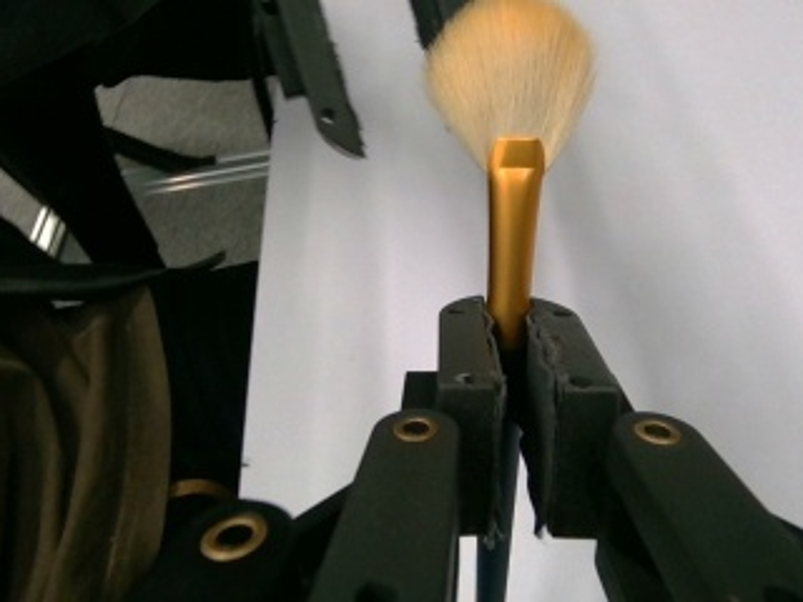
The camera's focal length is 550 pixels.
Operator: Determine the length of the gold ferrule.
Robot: 3.6 centimetres, roughly.
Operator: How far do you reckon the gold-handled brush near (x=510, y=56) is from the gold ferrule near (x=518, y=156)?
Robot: About 1.7 centimetres apart.
